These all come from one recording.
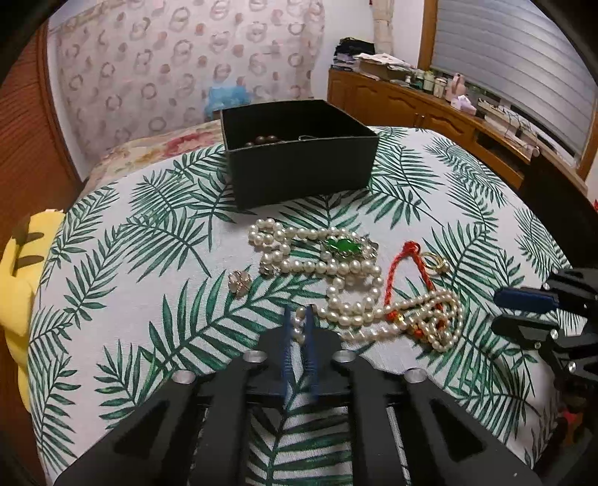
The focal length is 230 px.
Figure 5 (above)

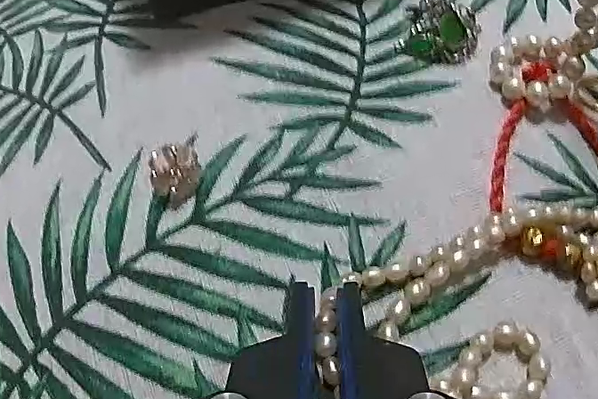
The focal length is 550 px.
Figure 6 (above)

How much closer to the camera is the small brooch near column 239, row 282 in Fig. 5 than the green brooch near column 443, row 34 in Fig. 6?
0.048 m

